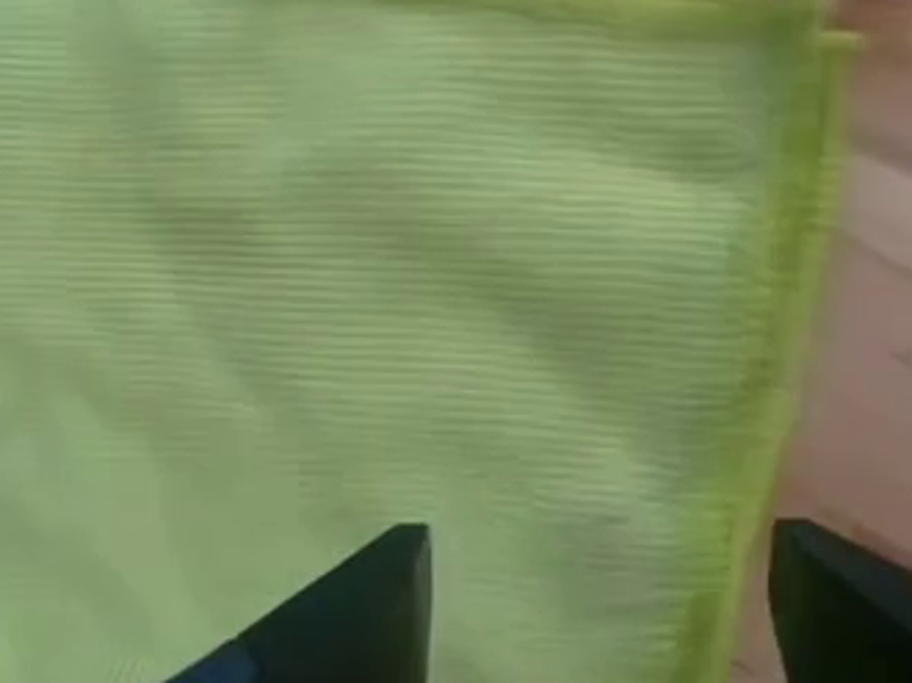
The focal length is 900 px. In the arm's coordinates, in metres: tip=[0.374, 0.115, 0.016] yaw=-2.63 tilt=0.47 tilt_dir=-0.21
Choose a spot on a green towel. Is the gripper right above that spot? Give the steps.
Green towel: at (186, 255)
Spot straight below the gripper: (653, 527)
Offset right in the picture ~ -0.081 m
Offset up in the picture ~ 0.042 m
Picture right, in the arm's axes = (cos(yaw), sin(yaw)) = (cos(-2.63), sin(-2.63)) = (-0.872, -0.490)
Picture up, in the arm's axes = (-sin(yaw), cos(yaw)) = (0.490, -0.872)
Move = offset right * picture right + offset up * picture up = -0.081 * (-0.872, -0.490) + 0.042 * (0.490, -0.872) = (0.091, 0.003) m
Goal = tip + move = (0.374, 0.115) + (0.091, 0.003) = (0.465, 0.118) m
Distance to move = sqrt(0.091**2 + 0.003**2) = 0.091 m
Lined up (within 0.02 m)? 0.091 >= 0.02, so no
